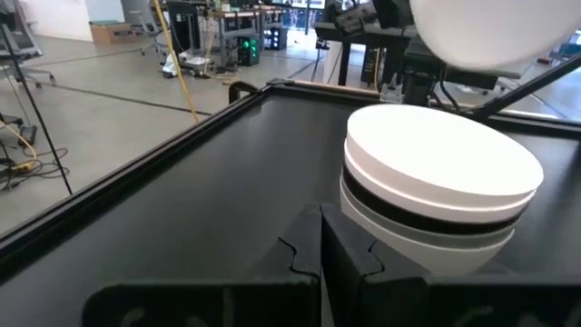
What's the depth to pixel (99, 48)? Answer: 529.2 centimeters
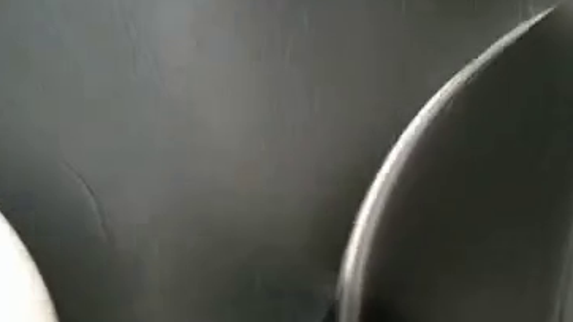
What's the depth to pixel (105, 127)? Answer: 15.8 centimeters
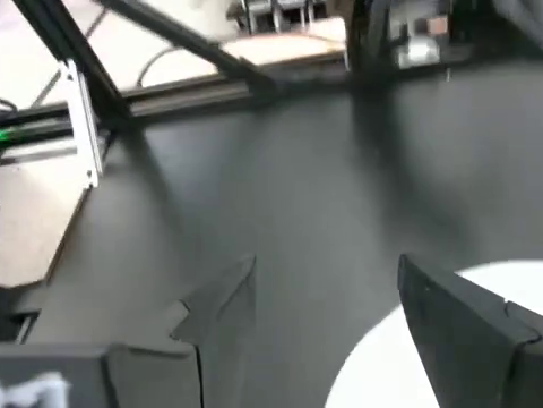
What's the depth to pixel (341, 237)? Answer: 33.2 centimeters
